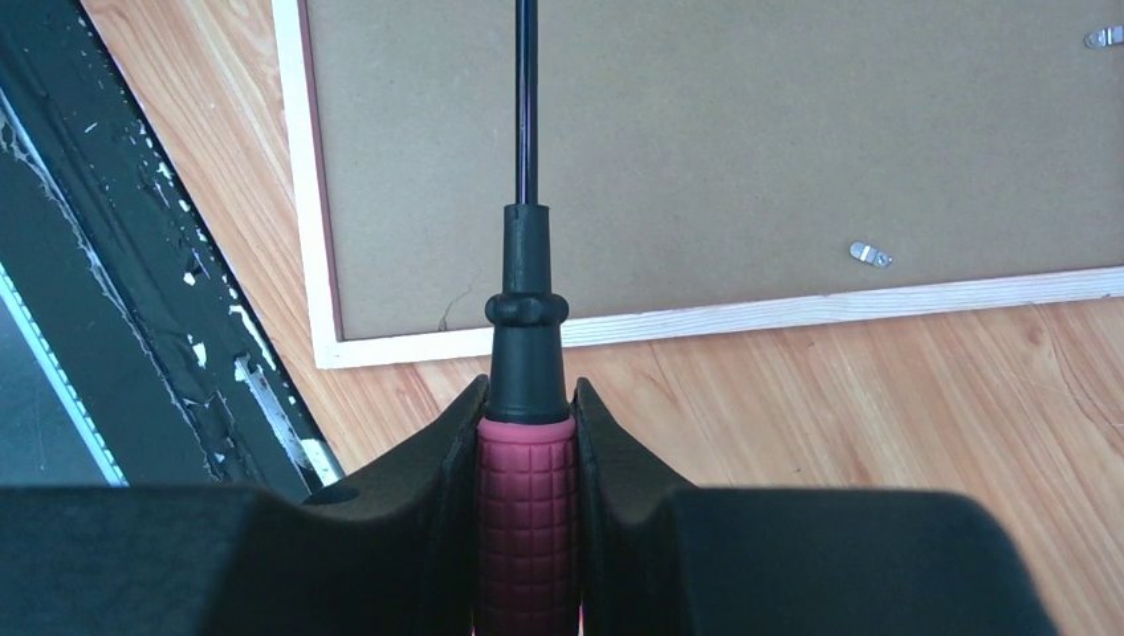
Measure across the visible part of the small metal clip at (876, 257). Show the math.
True size ≈ 2.2 cm
Edge pixels: (851, 247), (891, 263)
Apparent size = √((891 - 851)² + (263 - 247)²) = 43 px
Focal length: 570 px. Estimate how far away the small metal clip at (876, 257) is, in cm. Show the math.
Distance from the camera = focal length × true size / apparent size = 570 × 2.2 / 43 = 29.2 cm
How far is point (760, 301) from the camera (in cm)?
29.3
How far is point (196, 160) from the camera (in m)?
0.325
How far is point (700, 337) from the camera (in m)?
0.307
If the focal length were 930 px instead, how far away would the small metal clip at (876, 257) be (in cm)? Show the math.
Distance from the camera = focal length × true size / apparent size = 930 × 2.2 / 43 = 47.6 cm
